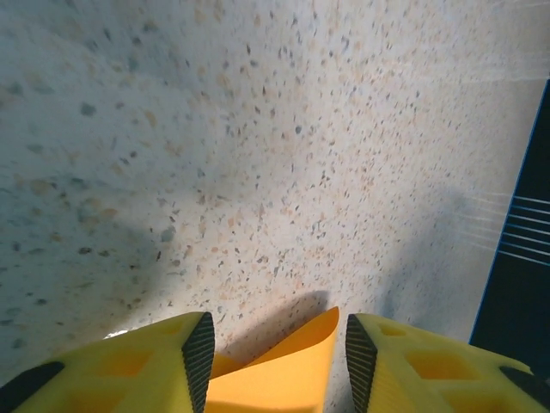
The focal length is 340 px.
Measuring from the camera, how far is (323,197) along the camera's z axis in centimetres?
15.1

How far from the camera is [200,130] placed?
9.8cm

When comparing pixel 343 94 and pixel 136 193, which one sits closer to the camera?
pixel 136 193

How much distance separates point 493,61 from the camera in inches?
11.91

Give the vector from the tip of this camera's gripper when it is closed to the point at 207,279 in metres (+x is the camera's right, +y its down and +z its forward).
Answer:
(-0.024, -0.010, 0.019)

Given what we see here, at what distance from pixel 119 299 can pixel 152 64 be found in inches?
2.46

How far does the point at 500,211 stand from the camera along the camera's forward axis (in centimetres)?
52.1

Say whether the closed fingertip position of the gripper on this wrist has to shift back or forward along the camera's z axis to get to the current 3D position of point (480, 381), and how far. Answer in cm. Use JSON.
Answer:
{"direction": "back", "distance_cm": 3.6}

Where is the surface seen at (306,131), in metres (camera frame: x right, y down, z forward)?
(0.012, -0.029, 0.132)

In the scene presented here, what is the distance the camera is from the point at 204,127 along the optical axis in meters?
0.098

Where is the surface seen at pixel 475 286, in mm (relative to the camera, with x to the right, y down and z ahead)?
(311, 125, 514)

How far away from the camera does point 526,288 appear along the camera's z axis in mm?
627

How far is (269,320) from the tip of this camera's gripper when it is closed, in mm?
52

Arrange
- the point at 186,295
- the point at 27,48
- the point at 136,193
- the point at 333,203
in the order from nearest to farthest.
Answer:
1. the point at 27,48
2. the point at 136,193
3. the point at 186,295
4. the point at 333,203

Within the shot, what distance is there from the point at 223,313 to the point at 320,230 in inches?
2.34

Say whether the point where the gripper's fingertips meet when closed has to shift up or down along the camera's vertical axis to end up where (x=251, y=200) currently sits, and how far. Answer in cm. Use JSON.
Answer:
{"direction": "up", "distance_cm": 3.6}

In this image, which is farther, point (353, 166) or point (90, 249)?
point (353, 166)

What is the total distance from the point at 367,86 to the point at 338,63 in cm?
2.7

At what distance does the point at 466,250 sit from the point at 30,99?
44.4 centimetres

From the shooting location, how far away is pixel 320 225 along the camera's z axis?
15.5 centimetres

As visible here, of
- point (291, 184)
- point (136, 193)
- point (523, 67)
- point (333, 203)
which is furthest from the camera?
point (523, 67)

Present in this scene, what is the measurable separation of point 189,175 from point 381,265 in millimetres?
162

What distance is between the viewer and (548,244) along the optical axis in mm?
613

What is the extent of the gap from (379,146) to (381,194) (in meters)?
0.030

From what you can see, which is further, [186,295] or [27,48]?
[186,295]

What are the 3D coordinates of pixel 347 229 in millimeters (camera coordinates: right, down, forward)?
(38, 12, 175)

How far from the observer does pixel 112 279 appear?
3.47 inches
